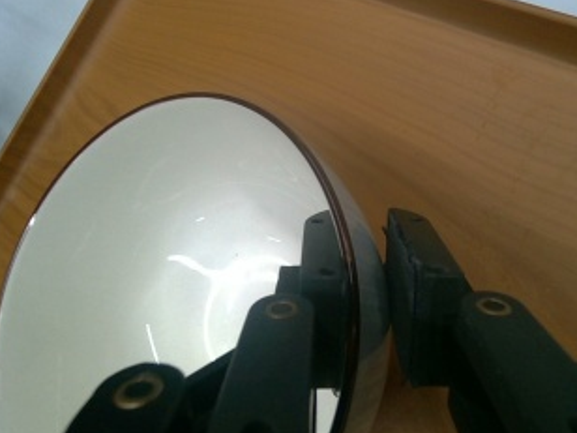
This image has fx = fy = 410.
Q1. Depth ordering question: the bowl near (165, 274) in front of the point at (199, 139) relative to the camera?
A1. no

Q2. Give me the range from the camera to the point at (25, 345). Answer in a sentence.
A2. The point at (25, 345) sits 11.4 cm from the camera.

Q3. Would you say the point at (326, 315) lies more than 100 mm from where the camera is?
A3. no

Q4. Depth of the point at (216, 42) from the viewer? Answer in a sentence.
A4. From where the picture was taken, the point at (216, 42) is about 19.8 cm away.

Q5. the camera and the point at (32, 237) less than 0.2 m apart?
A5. yes

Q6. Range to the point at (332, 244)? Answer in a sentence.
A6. The estimated depth of the point at (332, 244) from the camera is 8.1 cm.

